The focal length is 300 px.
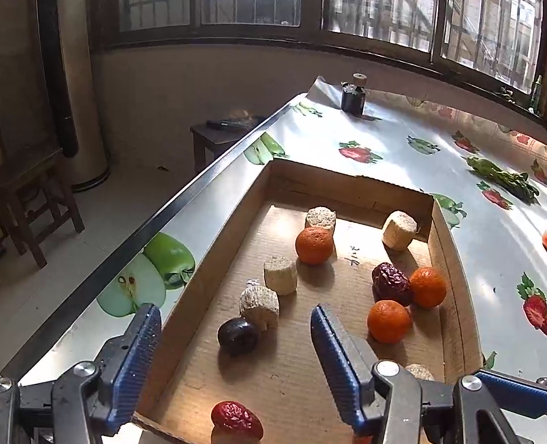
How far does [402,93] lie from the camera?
1.21 m

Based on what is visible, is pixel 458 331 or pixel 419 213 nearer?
pixel 458 331

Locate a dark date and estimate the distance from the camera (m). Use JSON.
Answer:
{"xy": [389, 281], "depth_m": 0.228}

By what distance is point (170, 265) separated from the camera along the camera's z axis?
237 millimetres

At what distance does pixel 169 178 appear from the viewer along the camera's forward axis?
182.4cm

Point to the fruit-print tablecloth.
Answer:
[498, 261]

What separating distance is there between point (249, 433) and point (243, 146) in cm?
35.4

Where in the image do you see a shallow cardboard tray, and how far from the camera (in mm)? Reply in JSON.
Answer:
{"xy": [441, 241], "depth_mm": 280}

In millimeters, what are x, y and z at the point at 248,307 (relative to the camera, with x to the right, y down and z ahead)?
(-16, 57, 197)

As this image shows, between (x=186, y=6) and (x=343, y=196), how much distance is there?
1.70 m

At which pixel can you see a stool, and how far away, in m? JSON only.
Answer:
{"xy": [24, 167], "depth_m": 0.989}

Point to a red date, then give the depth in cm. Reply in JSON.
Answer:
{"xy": [236, 417], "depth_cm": 14.1}

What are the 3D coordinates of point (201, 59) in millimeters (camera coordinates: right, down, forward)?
(-354, -851, 1386)

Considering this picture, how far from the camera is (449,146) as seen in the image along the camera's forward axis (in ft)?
1.98

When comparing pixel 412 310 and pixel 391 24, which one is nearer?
pixel 412 310

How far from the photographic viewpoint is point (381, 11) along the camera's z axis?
114.4 cm

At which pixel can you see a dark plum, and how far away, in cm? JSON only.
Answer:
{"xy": [236, 334], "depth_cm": 18.4}

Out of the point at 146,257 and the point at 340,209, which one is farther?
the point at 340,209

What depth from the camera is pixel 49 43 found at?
42.66 inches

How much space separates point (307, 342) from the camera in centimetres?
20.4

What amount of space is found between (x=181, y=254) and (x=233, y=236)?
0.158 ft

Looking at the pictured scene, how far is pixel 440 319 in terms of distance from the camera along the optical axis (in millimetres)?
228

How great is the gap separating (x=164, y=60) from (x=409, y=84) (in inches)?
50.02
